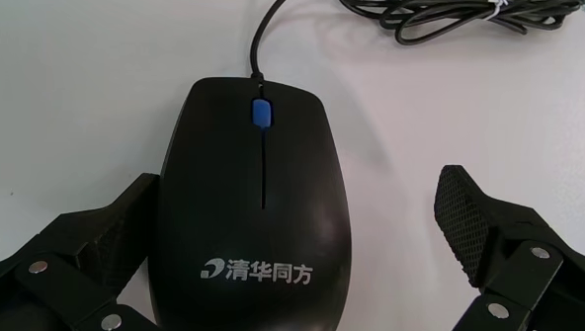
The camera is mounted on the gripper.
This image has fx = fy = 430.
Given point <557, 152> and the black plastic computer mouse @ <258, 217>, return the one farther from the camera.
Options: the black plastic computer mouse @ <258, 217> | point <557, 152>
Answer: point <557, 152>
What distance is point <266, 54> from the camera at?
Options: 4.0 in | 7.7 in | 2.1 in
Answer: 7.7 in
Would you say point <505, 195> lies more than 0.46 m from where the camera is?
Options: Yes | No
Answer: No
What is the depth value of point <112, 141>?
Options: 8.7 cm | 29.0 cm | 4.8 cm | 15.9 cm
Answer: 15.9 cm
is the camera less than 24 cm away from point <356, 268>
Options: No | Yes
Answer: Yes
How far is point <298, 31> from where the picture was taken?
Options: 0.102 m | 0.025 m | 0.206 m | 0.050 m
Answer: 0.206 m
